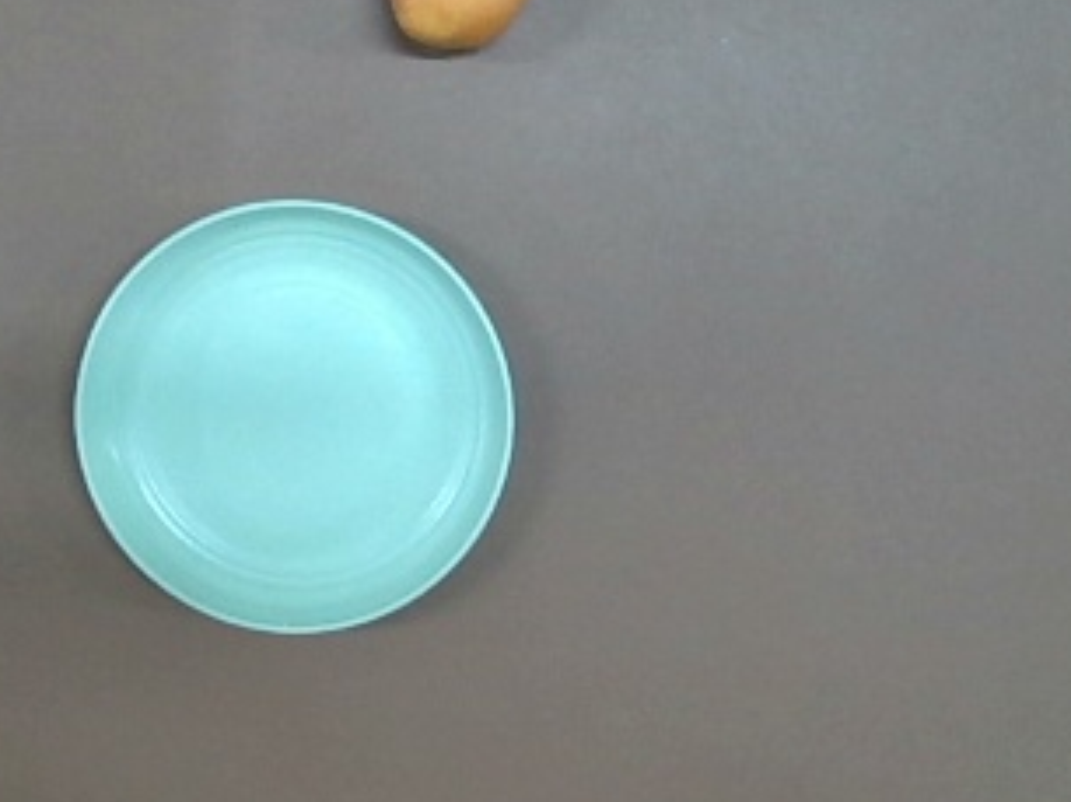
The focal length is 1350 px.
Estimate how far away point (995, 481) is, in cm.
63.6
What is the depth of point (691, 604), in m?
0.65
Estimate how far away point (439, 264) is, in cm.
59.9
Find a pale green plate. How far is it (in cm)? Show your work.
Location: (295, 422)
Endpoints: (139, 262), (449, 572)
Apparent span = √((449 - 139)² + (572 - 262)²) = 438 px
Physical span ≈ 19.8 cm
Distance from the camera = focal length × physical span / apparent span = 1350 × 19.8 / 438 = 61.0 cm
